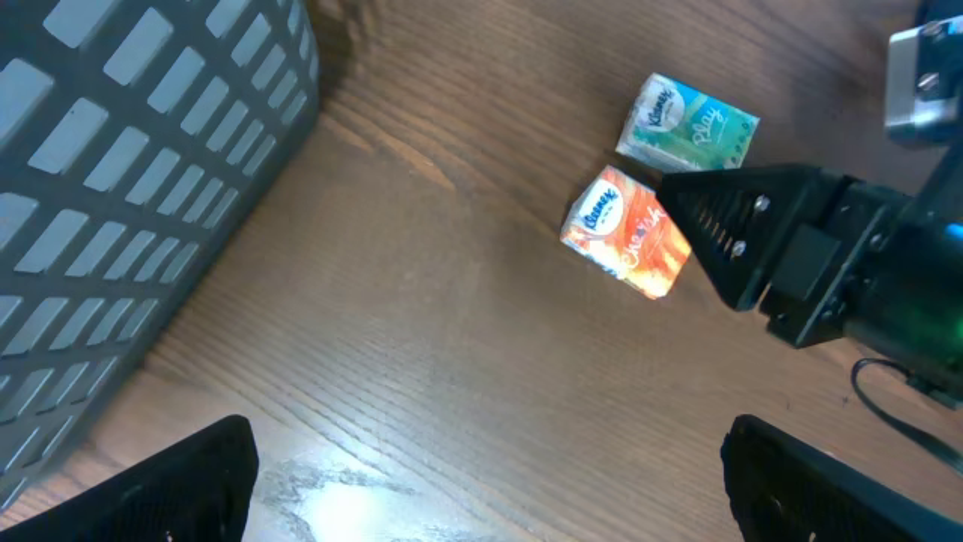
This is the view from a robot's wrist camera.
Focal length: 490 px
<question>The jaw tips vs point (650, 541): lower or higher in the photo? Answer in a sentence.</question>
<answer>The jaw tips are higher in the photo.</answer>
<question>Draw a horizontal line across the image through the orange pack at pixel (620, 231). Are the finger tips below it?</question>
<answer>Yes.</answer>
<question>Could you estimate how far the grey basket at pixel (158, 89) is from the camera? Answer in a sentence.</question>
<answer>The grey basket at pixel (158, 89) has a depth from the camera of 17.6 centimeters.</answer>
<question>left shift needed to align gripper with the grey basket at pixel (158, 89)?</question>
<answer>Yes</answer>
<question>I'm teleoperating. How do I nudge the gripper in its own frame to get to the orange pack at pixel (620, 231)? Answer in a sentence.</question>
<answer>You'd move 8.3 centimeters to the right, 3.7 centimeters down and 20.9 centimeters forward.</answer>
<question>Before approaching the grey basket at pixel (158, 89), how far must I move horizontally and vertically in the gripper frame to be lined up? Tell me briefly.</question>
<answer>Shift 11.9 centimeters to the left and 5.4 centimeters up.</answer>
